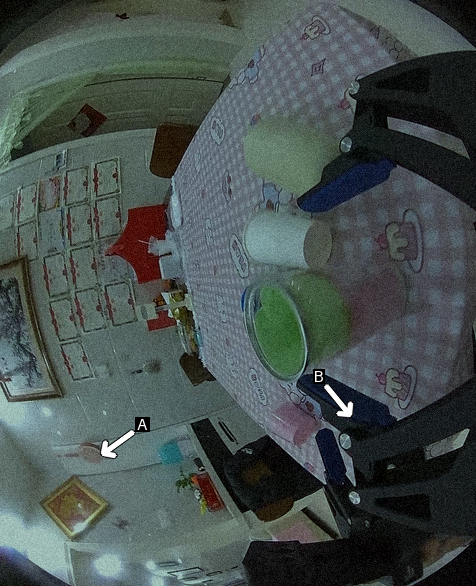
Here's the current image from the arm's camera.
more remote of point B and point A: point A
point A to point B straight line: 1.85 metres
